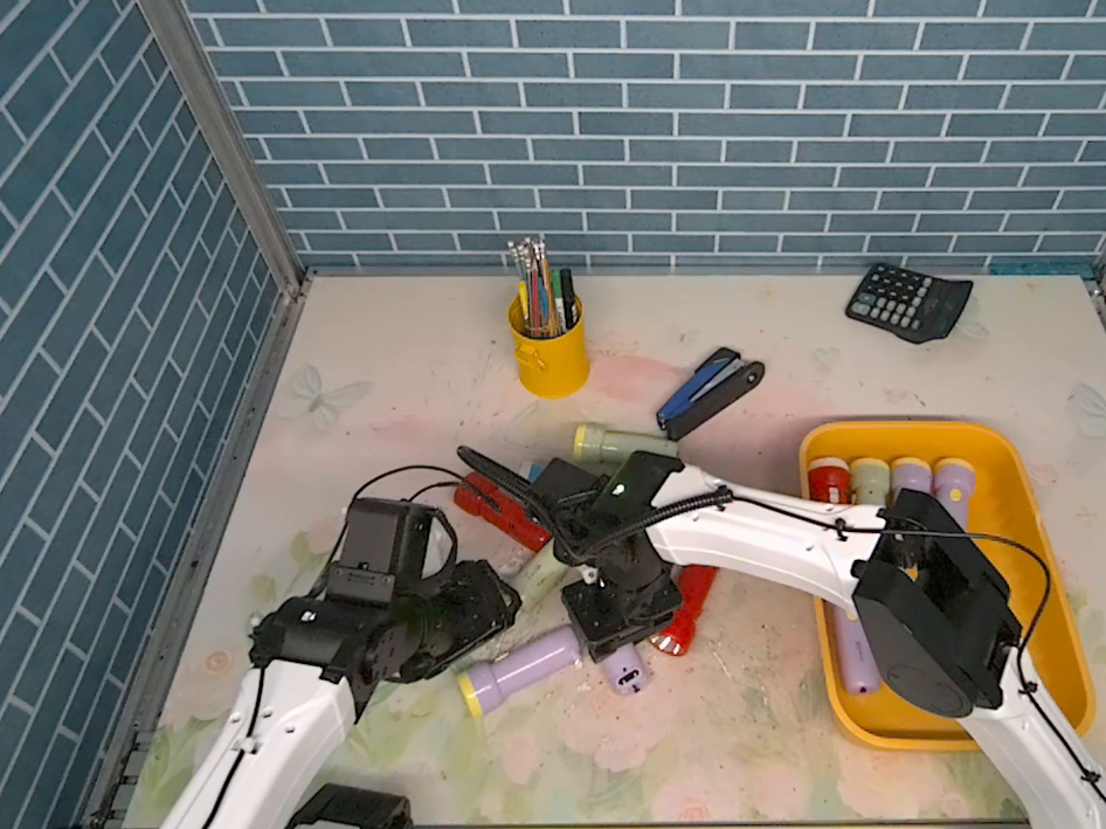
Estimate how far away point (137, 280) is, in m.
0.925
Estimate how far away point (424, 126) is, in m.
1.091
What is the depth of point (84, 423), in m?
0.833
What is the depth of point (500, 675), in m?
0.839
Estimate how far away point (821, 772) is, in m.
0.818
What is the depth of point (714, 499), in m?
0.626
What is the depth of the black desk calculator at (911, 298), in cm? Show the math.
Edge pixels: (864, 275), (958, 322)
True size ≈ 14.5 cm
Apparent size = sqrt((958 - 864)^2 + (322 - 275)^2) = 105 px
Focal length ≈ 860 px
Depth = focal length * true size / apparent size = 860 * 14.5 / 105 = 118.8 cm
